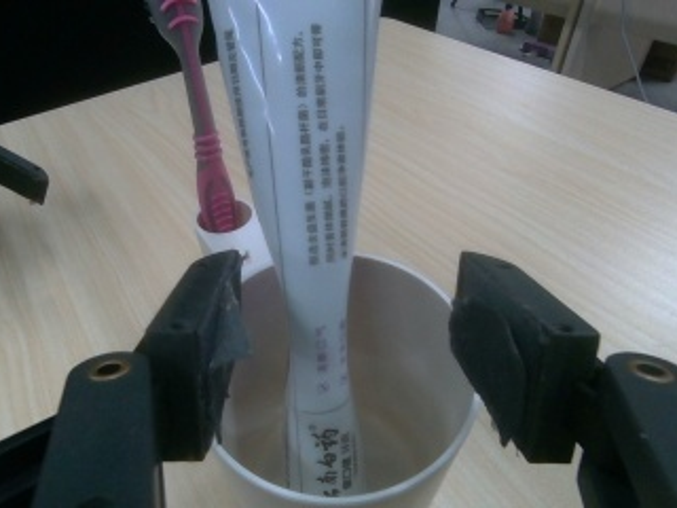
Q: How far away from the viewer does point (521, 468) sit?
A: Roughly 7.7in.
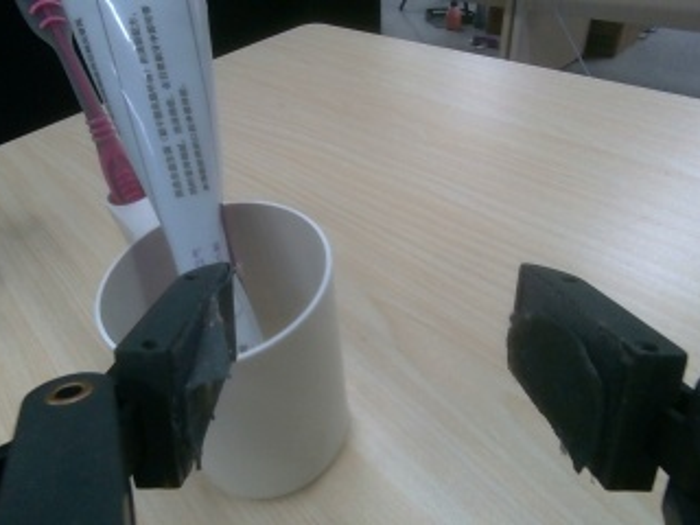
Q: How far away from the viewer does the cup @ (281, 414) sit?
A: Roughly 6.1in.
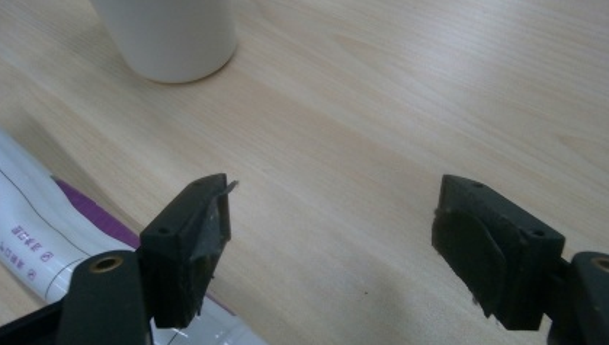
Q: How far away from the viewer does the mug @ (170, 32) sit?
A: Roughly 6.4in.
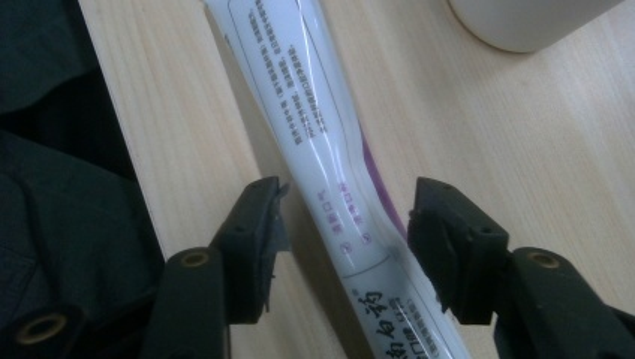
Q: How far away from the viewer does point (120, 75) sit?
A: Roughly 4.8in.
